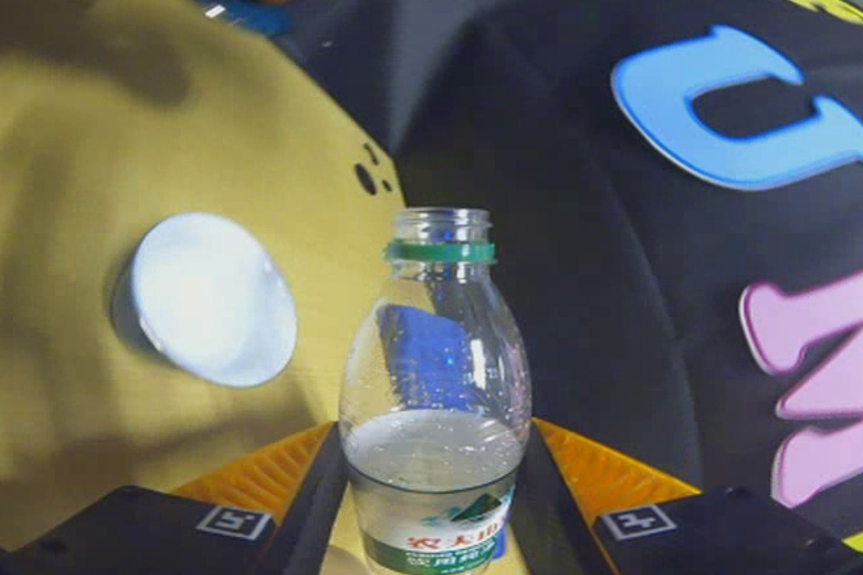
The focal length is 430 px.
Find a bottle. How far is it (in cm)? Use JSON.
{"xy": [435, 393], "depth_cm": 11.4}
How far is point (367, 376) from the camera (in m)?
0.121
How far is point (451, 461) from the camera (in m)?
0.113
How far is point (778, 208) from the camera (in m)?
0.416
